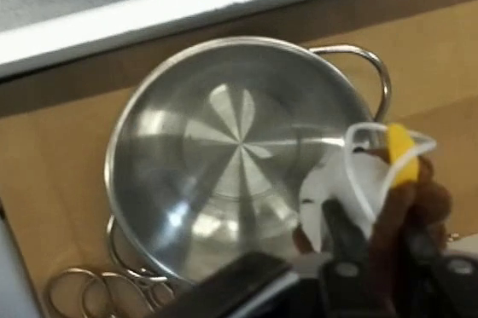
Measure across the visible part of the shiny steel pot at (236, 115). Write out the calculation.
Physical size: about 11.7 cm
Edges: (152, 269), (297, 45)
Apparent size = sqrt((297 - 152)^2 + (269 - 45)^2) = 267 px
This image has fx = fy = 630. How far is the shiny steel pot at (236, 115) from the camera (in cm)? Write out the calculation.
Distance from the camera = focal length * physical size / apparent size = 630 * 11.7 / 267 = 27.6 cm
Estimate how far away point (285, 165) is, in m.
0.295
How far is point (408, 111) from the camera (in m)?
0.330
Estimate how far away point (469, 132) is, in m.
0.336
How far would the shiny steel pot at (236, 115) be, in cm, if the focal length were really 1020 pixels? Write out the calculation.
Distance from the camera = focal length * physical size / apparent size = 1020 * 11.7 / 267 = 44.7 cm
